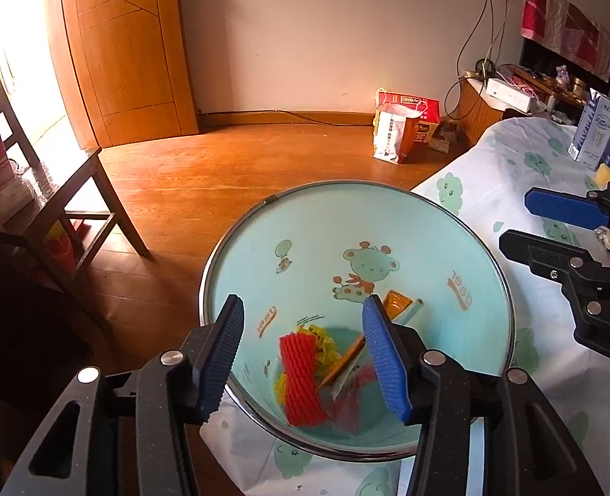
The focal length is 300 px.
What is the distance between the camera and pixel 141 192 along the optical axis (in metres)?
1.256

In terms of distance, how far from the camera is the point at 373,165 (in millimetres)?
1367

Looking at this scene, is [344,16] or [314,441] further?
[344,16]

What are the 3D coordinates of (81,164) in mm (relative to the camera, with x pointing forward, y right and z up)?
(636, -636, 226)

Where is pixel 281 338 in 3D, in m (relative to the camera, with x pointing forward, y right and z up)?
(0.350, -0.029, -0.111)

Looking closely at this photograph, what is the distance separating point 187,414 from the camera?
0.207 ft

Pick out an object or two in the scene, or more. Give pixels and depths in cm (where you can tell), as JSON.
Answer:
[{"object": "red foam net", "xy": [302, 384]}, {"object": "orange-brown wrapper", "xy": [400, 303]}, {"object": "red paper bag", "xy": [402, 124], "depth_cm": 122.6}, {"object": "dark wooden chair", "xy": [77, 201]}, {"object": "pale blue bin", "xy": [398, 225], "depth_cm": 27.8}, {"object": "milk carton", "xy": [596, 129]}]

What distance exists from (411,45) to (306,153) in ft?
2.845

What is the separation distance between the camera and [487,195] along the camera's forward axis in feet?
0.906

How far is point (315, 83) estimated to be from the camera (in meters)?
1.489

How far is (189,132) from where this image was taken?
1.591 meters

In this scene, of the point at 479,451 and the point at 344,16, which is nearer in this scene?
the point at 479,451

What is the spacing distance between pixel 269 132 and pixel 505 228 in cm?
154.4

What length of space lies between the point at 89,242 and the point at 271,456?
117.6 cm

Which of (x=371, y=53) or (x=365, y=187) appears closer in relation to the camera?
(x=365, y=187)

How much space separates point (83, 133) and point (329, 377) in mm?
2198

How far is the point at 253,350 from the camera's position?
285 millimetres

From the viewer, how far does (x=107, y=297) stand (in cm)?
86.5
